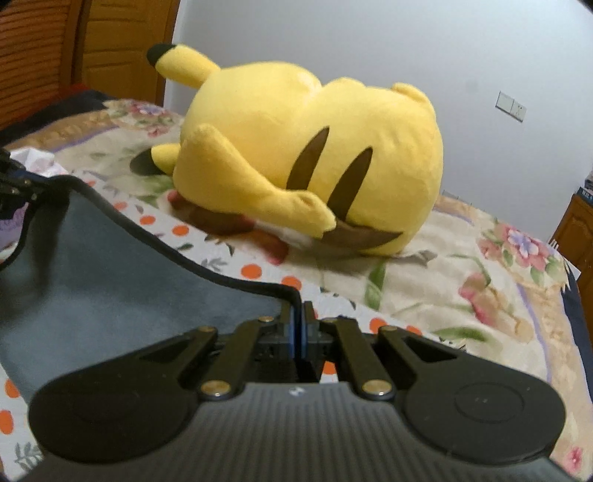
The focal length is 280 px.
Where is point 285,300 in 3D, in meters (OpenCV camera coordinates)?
(-0.007, 0.032, 0.153)

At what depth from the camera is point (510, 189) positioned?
1101mm

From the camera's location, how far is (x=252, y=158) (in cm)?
31.8

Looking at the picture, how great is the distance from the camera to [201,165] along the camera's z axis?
0.887 feet

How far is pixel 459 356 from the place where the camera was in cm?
6.4

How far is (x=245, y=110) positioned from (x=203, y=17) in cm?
157.7

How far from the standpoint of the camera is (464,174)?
1.177 metres

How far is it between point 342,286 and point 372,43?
4.143 feet

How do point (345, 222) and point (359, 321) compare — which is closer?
point (359, 321)

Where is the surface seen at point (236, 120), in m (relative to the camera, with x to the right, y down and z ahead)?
(-0.075, -0.152, 0.309)

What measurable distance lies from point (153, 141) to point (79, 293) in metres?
0.509

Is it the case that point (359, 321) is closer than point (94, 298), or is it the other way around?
point (94, 298)

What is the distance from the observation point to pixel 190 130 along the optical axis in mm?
331

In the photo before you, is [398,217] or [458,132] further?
[458,132]

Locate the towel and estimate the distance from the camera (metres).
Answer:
[111, 282], 0.175 metres

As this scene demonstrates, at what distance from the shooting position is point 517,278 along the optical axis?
0.433 meters

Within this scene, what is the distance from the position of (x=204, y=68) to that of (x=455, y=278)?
0.510 meters

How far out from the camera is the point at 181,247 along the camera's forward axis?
0.277 m
